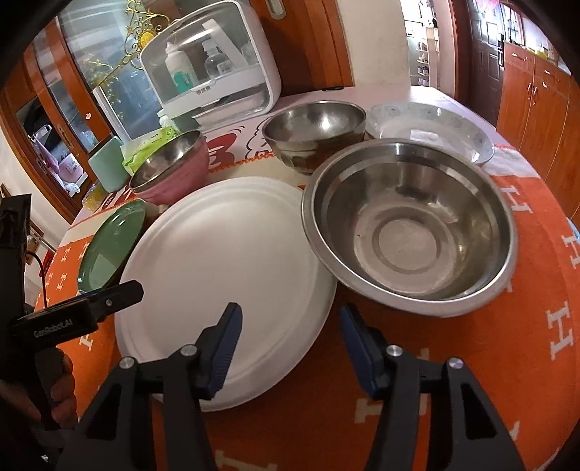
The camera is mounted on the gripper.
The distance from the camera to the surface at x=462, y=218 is 5.2 inches.
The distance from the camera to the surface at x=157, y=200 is 9.3 inches.
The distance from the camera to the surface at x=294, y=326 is 5.0 inches.
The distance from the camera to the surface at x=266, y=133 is 8.1 inches.
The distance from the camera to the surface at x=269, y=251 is 7.0 inches.
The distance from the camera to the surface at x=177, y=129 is 16.0 inches.
